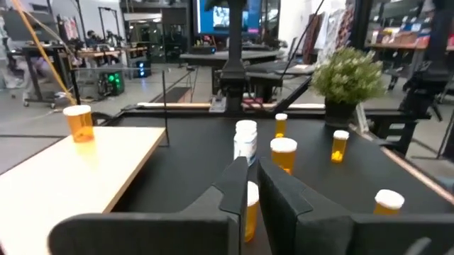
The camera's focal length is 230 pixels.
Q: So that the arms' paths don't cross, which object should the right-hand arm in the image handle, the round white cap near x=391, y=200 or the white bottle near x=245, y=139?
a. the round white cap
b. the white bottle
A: a
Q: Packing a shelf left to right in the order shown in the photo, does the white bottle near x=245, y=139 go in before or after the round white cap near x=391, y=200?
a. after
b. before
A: b
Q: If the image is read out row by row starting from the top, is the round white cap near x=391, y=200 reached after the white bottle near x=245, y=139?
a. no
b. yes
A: b
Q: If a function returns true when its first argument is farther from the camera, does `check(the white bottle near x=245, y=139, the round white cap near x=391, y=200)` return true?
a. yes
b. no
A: a
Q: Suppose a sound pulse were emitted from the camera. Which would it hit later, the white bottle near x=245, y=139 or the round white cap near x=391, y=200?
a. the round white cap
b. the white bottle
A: b
